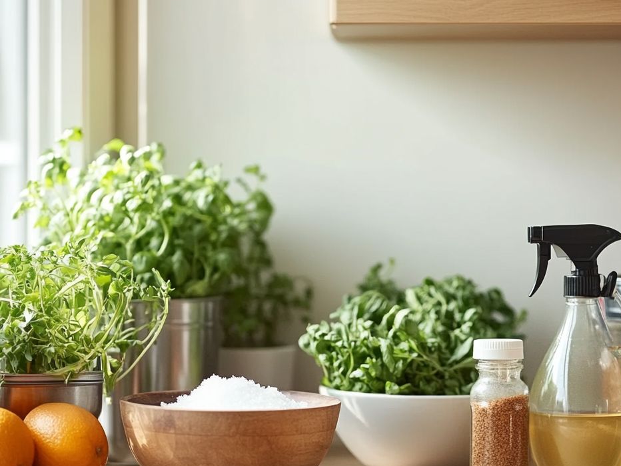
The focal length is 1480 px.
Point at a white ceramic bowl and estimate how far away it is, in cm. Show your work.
Position in the image: (406, 431)
Edge pixels: (339, 420), (469, 443)
Apparent size = √((469 - 339)² + (443 - 420)²) = 132 px
Real size ≈ 13.2 cm
Distance from the camera = focal length · real size / apparent size = 1480 · 13.2 / 132 = 148.0 cm
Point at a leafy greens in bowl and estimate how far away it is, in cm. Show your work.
Position in the image: (408, 335)
Edge pixels: (308, 353), (524, 315)
Apparent size = √((524 - 308)² + (353 - 315)²) = 219 px
Real size ≈ 22.3 cm
Distance from the camera = focal length · real size / apparent size = 1480 · 22.3 / 219 = 150.7 cm
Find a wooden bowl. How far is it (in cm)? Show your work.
Position in the image: (228, 444)
Edge pixels: (128, 442), (330, 445)
Apparent size = √((330 - 128)² + (445 - 442)²) = 202 px
Real size ≈ 18.7 cm
Distance from the camera = focal length · real size / apparent size = 1480 · 18.7 / 202 = 137.0 cm
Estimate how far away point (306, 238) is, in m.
1.689
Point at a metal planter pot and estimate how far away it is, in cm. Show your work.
Position in the image: (169, 361)
Edge pixels: (108, 456), (216, 297)
Apparent size = √((216 - 108)² + (456 - 297)²) = 192 px
Real size ≈ 20.0 cm
Distance from the camera = focal length · real size / apparent size = 1480 · 20.0 / 192 = 154.2 cm
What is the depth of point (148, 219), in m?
1.532
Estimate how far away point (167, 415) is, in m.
1.361
